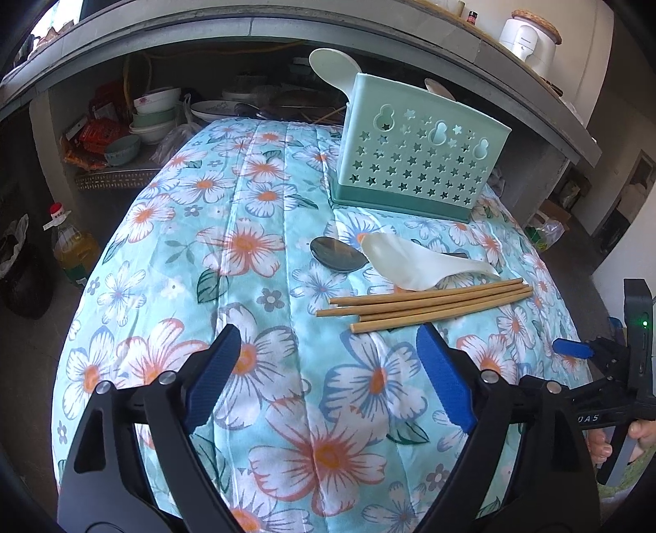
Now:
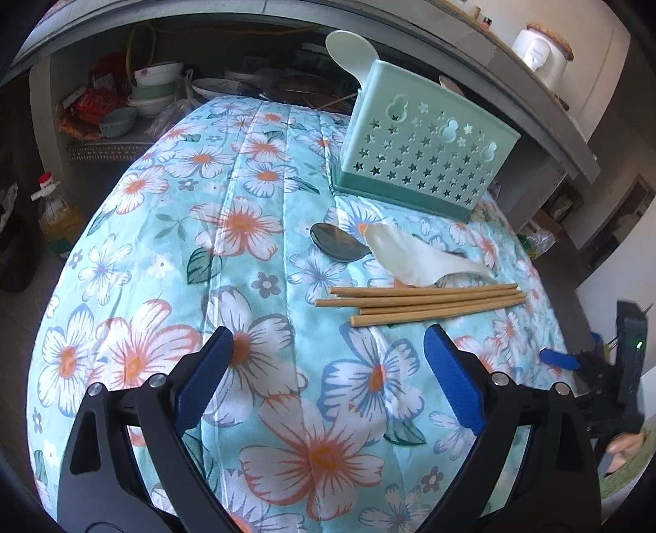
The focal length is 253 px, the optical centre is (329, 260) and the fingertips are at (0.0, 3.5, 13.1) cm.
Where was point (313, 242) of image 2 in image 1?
[313, 256]
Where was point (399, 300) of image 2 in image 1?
[399, 305]
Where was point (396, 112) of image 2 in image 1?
[384, 121]
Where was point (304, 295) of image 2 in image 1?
[306, 307]
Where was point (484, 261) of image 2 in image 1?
[487, 259]
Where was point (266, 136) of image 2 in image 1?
[264, 157]
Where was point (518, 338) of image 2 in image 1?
[525, 333]
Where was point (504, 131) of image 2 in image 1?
[494, 127]
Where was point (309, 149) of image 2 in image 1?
[307, 166]
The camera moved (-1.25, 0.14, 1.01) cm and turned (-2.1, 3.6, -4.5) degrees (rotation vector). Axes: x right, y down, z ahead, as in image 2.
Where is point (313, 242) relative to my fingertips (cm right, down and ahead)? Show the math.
In image 1: (313, 256)
Lens distortion: small
Corrected for the turn = (313, 256) rotated by (2.1, -3.6, 4.5) degrees = (298, 245)
Shift in x = 298 - 313 = -15 px
Pixels from centre = 298 - 329 = -31 px
Depth = (focal length × move right - pixels from centre × move ahead) / shift = (253 × (-1.25) - (-31) × 1.01) / (-15) = (-316.25 - (-31.31)) / (-15) = -284.94 / (-15) = 19.0 cm
Right of the camera = (x - centre x) × depth / focal length = (313 - 329) × 19.0 / 253 = -1.2 cm
Down from the camera = (y - centre y) × depth / focal length = (242 - 260) × 19.0 / 253 = -1.4 cm
Offset = (right, down, depth) - fingertips = (-1.2, -1.4, 19.0) - (0.0, 3.5, 13.1) = (-1.2, -4.9, 5.9) cm
Between the fingers? no
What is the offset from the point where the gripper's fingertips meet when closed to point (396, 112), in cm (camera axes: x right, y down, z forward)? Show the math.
In image 1: (384, 121)
Lens distortion: too large to triangulate
Depth by eye ≈ 19.5 cm
Right of the camera ≈ 6.1 cm
Down from the camera ≈ -13.5 cm
Offset = (right, down, depth) - fingertips = (6.1, -13.5, 19.5) - (0.0, 3.5, 13.1) = (6.1, -17.0, 6.4) cm
Between the fingers? no
